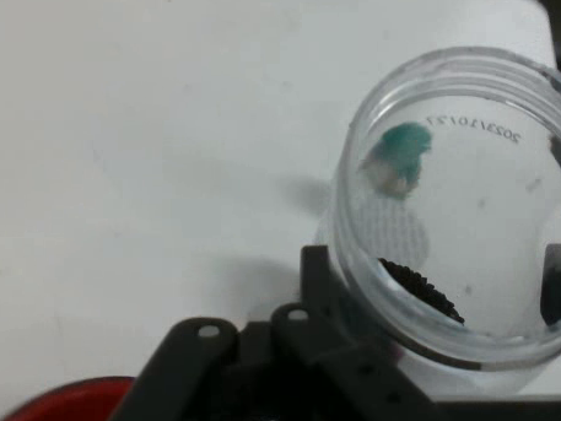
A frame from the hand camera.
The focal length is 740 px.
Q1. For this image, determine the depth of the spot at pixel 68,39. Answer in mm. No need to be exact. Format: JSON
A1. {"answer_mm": 633}

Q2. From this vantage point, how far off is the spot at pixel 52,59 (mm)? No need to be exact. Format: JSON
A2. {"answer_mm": 617}

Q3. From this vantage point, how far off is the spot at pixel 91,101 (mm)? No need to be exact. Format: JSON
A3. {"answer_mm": 599}

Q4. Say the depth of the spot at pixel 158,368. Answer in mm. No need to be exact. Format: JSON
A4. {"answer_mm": 128}

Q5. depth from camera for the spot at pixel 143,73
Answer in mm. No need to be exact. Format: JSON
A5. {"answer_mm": 626}

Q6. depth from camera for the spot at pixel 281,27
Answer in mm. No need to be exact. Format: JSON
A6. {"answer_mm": 692}

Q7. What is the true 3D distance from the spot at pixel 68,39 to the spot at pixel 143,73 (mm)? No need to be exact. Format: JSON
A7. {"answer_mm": 69}

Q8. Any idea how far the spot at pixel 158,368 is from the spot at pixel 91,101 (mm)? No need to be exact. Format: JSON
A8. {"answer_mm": 502}

